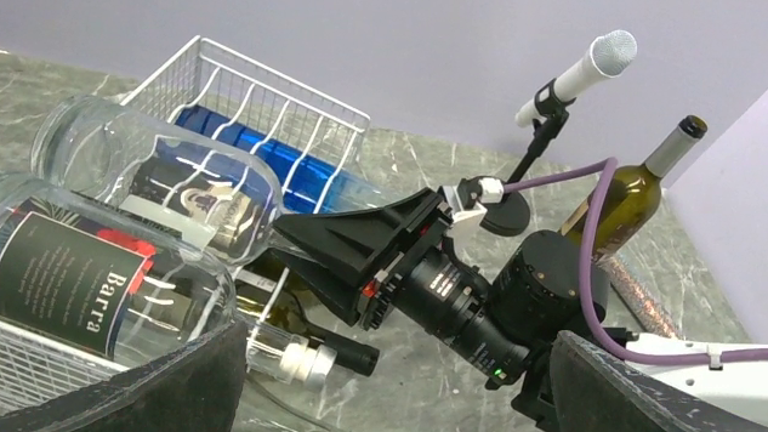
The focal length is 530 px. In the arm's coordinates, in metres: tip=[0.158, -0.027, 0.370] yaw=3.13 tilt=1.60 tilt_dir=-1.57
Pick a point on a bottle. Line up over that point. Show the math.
Bottle: pixel (187, 183)
Spot straight below the gripper: below the picture
Gap right in the picture ≈ -0.104 m
Gap up in the picture ≈ 0.214 m
Picture right, in the arm's axes = (cos(yaw), sin(yaw)) = (cos(3.13), sin(3.13)) = (-1.000, 0.012)
Picture up, in the arm's axes = (-sin(yaw), cos(yaw)) = (-0.012, -1.000)
Move = gap right × picture right + gap up × picture up = -0.104 × (-1.000, 0.012) + 0.214 × (-0.012, -1.000) = (0.101, -0.215) m
Target = tip + move = (0.158, -0.027) + (0.101, -0.215) = (0.259, -0.242) m
Length of the move = √(0.101² + (-0.215)²) = 0.238 m
Lined up already (within 0.02 m)? 0.238 ≥ 0.02, so no
